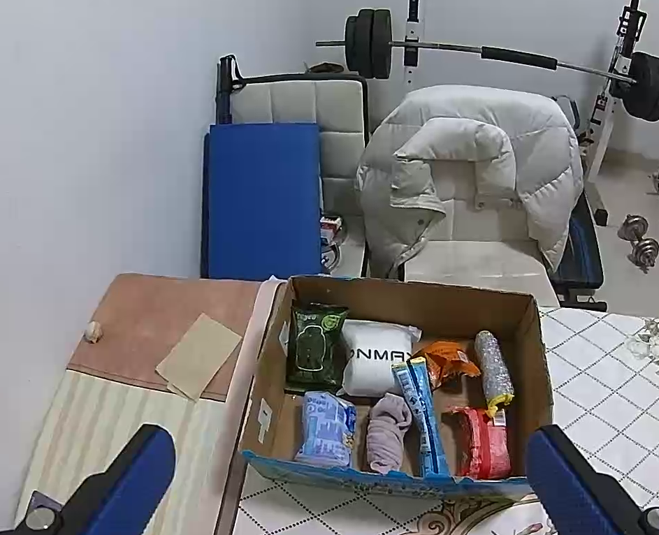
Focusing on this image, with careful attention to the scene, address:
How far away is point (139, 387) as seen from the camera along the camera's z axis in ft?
1.949

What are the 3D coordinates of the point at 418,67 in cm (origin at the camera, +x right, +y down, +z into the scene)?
(42.4, -99.5, 192.1)

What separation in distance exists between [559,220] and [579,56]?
4.452 feet

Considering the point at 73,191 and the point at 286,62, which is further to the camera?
the point at 286,62

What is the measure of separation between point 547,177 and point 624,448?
706 mm

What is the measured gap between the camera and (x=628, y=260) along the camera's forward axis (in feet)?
5.221

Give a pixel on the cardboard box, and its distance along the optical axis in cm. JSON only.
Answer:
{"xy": [537, 359], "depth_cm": 47.4}

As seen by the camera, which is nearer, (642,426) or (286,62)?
(642,426)

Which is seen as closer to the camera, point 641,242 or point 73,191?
point 73,191

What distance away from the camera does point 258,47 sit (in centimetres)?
128.3

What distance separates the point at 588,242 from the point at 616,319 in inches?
42.79

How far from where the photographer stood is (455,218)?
110.4 centimetres

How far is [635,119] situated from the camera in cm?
184.8

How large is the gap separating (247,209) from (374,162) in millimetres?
336

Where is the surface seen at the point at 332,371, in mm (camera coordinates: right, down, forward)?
(4, 133, 538)

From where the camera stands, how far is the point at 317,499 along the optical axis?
0.469 m

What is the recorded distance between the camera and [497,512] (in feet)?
1.417

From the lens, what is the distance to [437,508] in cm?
44.8
